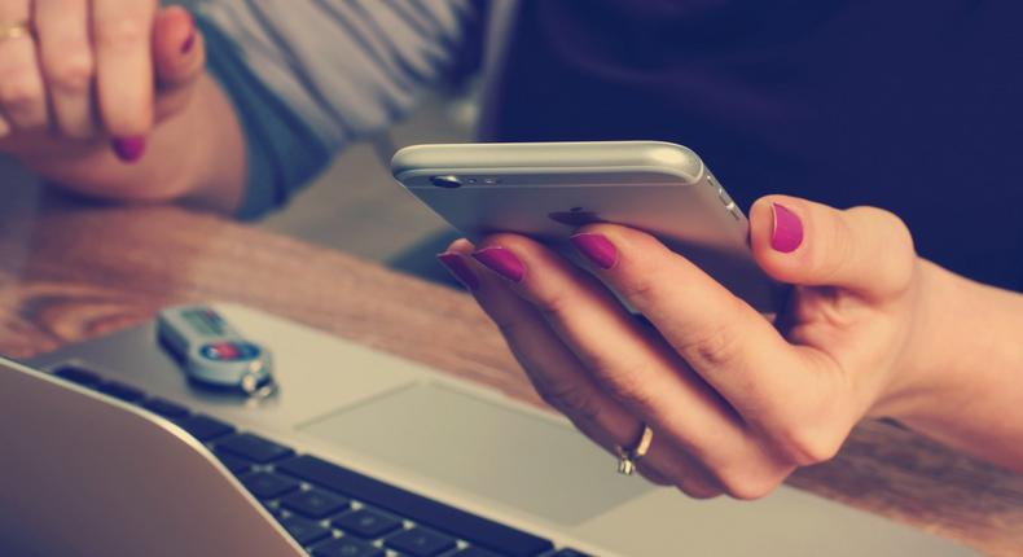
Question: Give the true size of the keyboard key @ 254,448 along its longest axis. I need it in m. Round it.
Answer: 0.02 meters.

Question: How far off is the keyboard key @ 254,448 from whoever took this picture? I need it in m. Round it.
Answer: 0.52 meters.

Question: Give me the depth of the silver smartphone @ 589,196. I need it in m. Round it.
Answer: 0.42 meters.

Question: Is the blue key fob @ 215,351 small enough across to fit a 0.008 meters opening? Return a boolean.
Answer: False

